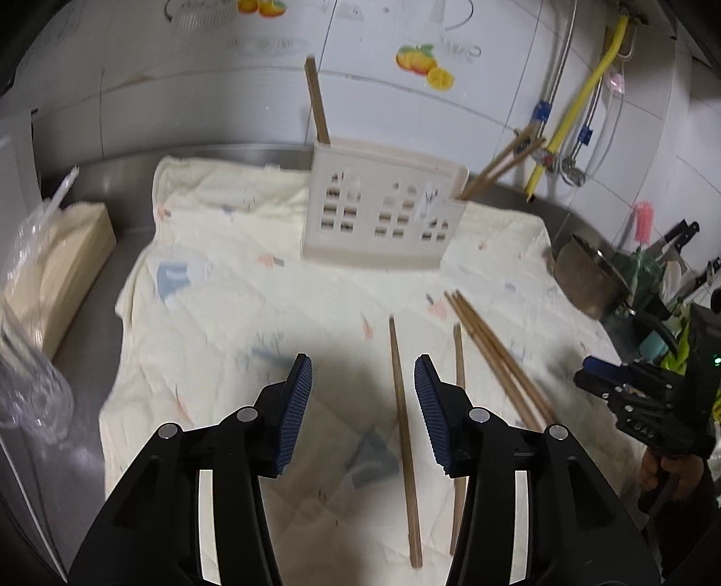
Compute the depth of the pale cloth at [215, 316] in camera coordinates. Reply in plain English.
The depth of the pale cloth at [215, 316] is 23.8 cm.
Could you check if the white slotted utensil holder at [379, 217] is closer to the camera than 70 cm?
yes
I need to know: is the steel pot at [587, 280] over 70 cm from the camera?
no
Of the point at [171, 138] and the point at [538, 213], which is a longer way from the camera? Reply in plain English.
Ranking the point at [171, 138] and the point at [538, 213] by depth, the farther comes out as the point at [538, 213].
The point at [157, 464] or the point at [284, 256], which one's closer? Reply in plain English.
Of the point at [284, 256] and the point at [157, 464], the lower depth value goes to the point at [157, 464].
